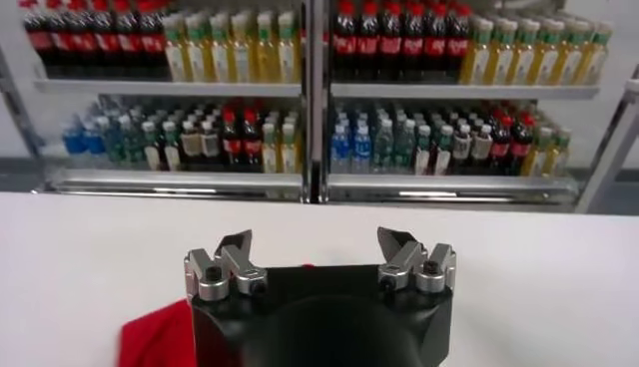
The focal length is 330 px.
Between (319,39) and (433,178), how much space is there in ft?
2.006

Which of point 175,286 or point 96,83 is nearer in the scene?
point 175,286

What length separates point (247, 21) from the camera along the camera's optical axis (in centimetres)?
103.1

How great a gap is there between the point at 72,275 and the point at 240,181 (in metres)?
0.905

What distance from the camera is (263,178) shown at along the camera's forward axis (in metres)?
1.189

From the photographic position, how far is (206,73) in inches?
42.42

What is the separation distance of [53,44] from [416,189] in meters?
1.283

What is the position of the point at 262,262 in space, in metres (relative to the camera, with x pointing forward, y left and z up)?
(0.288, 0.053, -0.066)

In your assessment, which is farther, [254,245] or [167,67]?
[167,67]

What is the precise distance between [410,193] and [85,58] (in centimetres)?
117.2

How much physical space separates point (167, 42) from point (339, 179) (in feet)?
2.333

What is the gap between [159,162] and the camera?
1219mm

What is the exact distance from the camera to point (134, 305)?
0.248 m

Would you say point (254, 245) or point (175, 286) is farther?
point (254, 245)

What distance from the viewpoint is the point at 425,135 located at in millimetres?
1154

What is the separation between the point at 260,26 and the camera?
3.354ft

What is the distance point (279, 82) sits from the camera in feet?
3.592

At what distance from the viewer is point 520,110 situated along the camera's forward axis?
1.244 m

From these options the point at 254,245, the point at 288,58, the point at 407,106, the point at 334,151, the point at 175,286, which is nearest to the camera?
the point at 175,286

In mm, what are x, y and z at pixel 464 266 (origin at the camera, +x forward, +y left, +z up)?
(288, -124, -69)

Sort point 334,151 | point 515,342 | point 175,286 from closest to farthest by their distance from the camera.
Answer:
1. point 515,342
2. point 175,286
3. point 334,151

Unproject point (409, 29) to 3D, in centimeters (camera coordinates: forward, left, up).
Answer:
(101.7, -26.8, 48.8)

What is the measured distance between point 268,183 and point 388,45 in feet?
1.980
